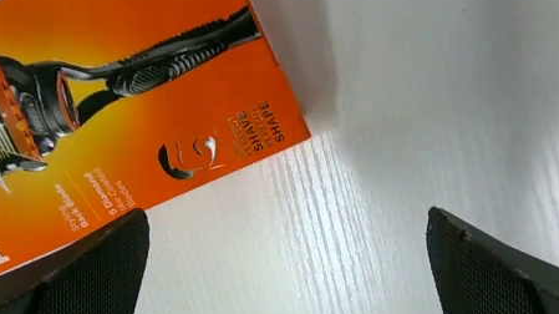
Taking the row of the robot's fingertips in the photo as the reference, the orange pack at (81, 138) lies above it.
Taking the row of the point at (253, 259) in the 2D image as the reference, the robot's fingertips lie above it.
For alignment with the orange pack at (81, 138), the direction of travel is left.
